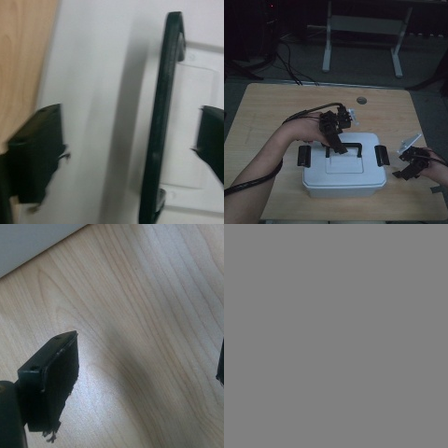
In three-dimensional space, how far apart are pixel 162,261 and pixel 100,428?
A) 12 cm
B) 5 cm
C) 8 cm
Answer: A) 12 cm
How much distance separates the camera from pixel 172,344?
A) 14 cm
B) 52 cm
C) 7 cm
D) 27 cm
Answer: A) 14 cm
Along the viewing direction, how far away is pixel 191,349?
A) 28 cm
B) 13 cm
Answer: B) 13 cm
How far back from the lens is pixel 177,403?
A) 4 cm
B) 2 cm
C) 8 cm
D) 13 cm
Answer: D) 13 cm
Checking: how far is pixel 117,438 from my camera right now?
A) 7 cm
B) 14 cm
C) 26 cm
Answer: B) 14 cm
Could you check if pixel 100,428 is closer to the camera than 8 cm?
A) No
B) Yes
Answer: A) No
